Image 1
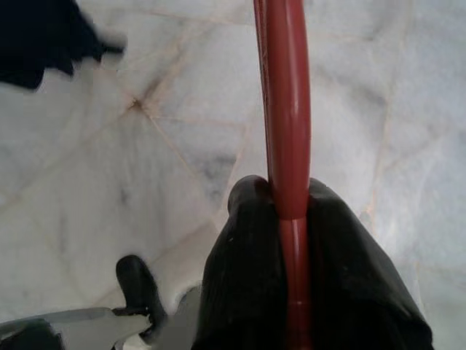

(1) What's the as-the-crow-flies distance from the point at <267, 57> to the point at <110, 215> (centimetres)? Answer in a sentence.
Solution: Between the point at <267, 57> and the point at <110, 215>, the distance is 66.2 cm.
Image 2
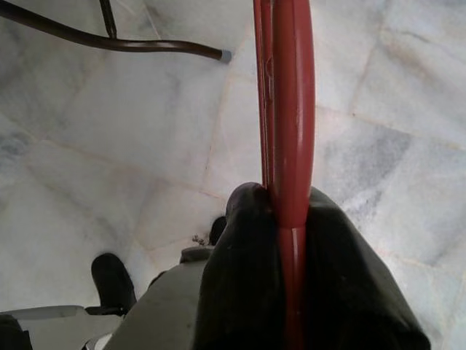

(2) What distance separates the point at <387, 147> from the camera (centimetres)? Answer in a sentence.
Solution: The camera is separated from the point at <387, 147> by 62.5 cm.
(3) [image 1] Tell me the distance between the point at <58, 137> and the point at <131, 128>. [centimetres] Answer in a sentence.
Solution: The segment joining the point at <58, 137> and the point at <131, 128> has a length of 17.4 cm.
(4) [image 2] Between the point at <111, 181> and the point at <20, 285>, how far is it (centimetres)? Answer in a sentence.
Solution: Measured in 3D, the distance from the point at <20, 285> to the point at <111, 181> is 29.2 cm.
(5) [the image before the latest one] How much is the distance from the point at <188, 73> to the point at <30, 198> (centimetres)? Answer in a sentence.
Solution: The Euclidean distance from the point at <188, 73> to the point at <30, 198> measures 45.9 cm.
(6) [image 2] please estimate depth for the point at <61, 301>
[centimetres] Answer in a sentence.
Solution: The distance between the camera and the point at <61, 301> comes out to 62.7 cm.
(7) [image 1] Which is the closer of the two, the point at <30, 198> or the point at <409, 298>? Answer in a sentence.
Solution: The nearer to the camera, of the point at <30, 198> and the point at <409, 298>, is the point at <409, 298>.
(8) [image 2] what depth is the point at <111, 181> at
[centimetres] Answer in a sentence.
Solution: Measured from the camera, the point at <111, 181> is 63.2 cm away.
